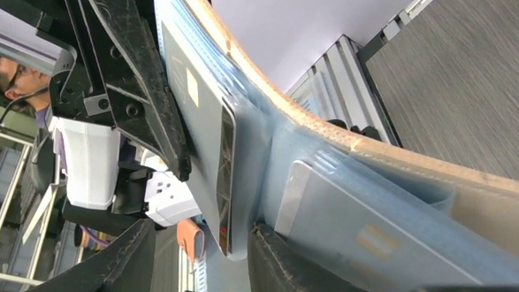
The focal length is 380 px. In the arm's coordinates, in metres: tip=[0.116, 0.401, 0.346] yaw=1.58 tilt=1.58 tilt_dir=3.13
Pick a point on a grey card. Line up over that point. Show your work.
Grey card: pixel (199, 114)
Spot straight below the gripper: (209, 231)
Error right in the image ~ 0.038 m, ignoring height (the point only appears left of the landing spot because of the viewpoint)
Error up in the image ~ 0.013 m
Image right, in the arm's axes = (cos(yaw), sin(yaw)) = (cos(1.58), sin(1.58)) = (-0.009, 1.000)
Image up, in the arm's axes = (-sin(yaw), cos(yaw)) = (-1.000, -0.009)
Move = error right * image right + error up * image up = 0.038 * (-0.009, 1.000) + 0.013 * (-1.000, -0.009) = (-0.013, 0.038) m
Goal = tip + move = (0.116, 0.401) + (-0.013, 0.038) = (0.103, 0.439) m
Length of the move = sqrt((-0.013)**2 + 0.038**2) = 0.040 m
Lined up before moving (within 0.02 m)? 0.040 >= 0.02, so no
